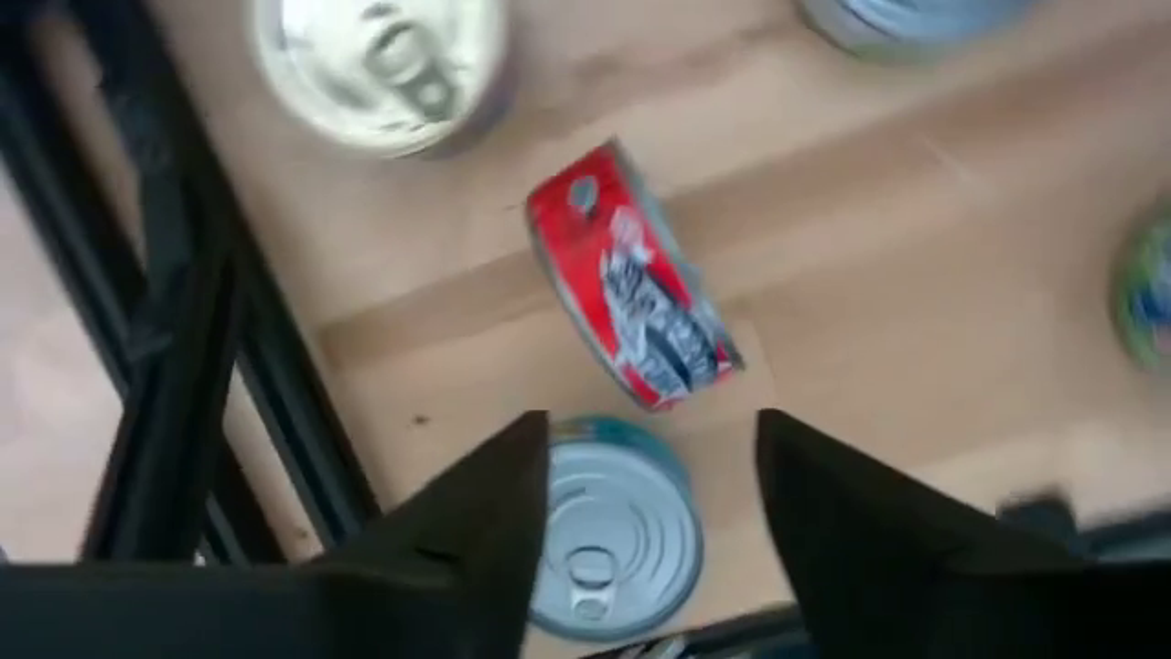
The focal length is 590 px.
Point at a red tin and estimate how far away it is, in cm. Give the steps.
Pixel: (632, 302)
Endpoints: (570, 314), (680, 251)
Span in pixels = sqrt((680 - 570)^2 + (314 - 251)^2) = 127 px
Physical span: about 3.6 cm
Distance from the camera = focal length * physical span / span in pixels = 590 * 3.6 / 127 = 16.7 cm
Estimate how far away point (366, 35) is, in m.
0.20
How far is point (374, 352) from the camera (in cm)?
26.3
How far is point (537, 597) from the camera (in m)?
0.25
